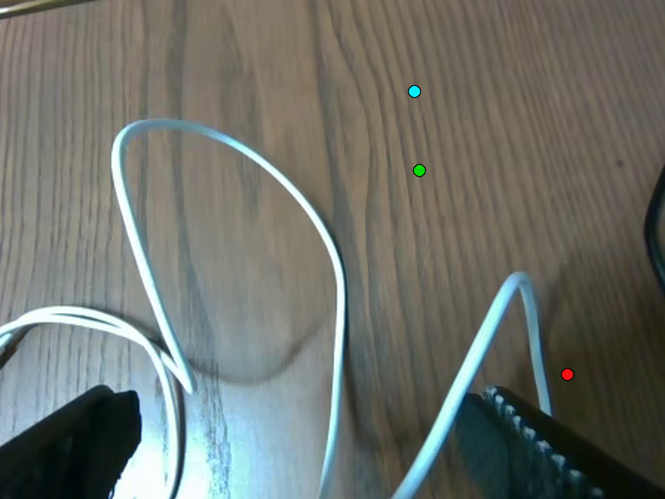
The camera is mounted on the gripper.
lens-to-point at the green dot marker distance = 8.1 inches
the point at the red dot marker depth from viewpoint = 6.9 inches
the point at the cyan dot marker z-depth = 8.5 inches
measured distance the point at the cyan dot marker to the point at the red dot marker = 5.1 inches
